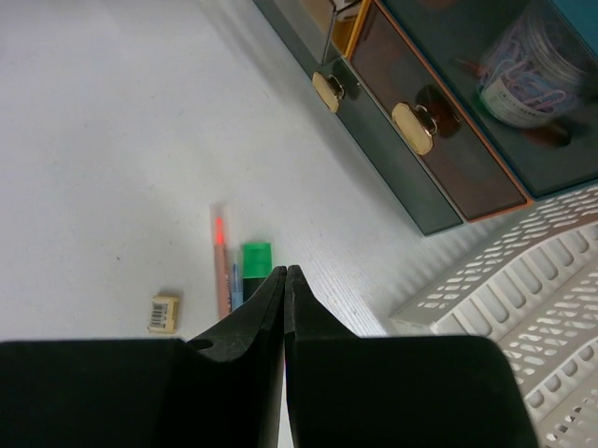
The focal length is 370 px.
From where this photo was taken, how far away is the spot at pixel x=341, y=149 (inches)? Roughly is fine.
~15 inches

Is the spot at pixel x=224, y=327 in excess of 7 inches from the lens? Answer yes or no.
No

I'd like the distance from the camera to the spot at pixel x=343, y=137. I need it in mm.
~378 millimetres

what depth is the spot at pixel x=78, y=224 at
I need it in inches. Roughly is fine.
~13 inches

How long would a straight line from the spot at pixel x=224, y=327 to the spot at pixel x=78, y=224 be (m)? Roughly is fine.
~0.32 metres

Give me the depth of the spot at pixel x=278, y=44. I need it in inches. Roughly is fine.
~15 inches

